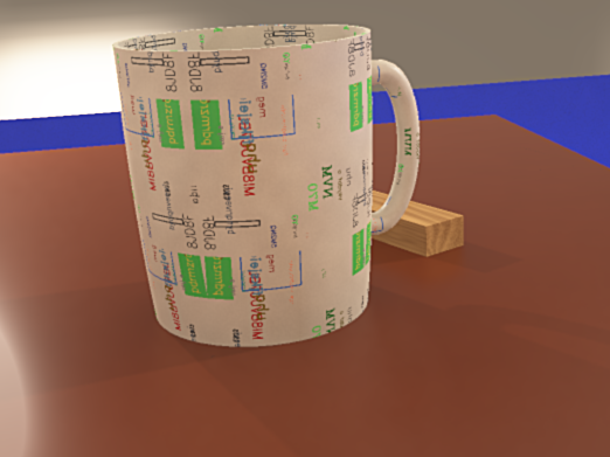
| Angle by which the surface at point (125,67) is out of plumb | 0° |
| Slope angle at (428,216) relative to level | 0° |
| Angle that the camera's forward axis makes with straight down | 73° |
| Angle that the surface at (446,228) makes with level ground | 89° |
